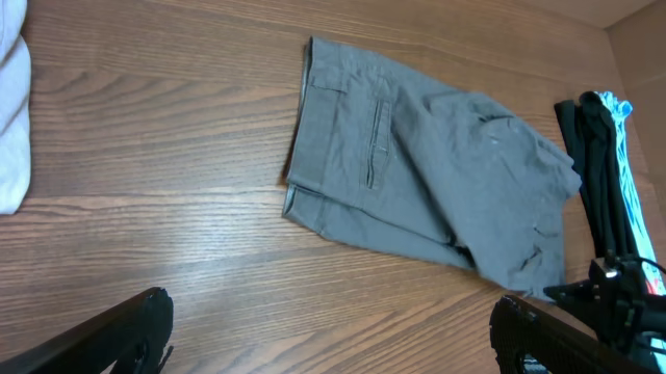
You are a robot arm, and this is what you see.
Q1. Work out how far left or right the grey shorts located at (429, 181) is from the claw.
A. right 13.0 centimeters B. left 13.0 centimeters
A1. A.

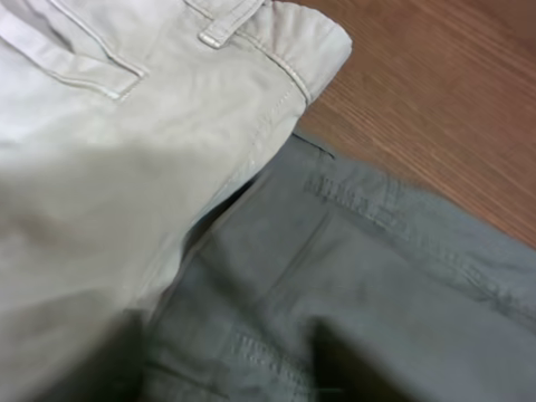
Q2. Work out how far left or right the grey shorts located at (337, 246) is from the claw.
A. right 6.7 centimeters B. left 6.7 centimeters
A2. A.

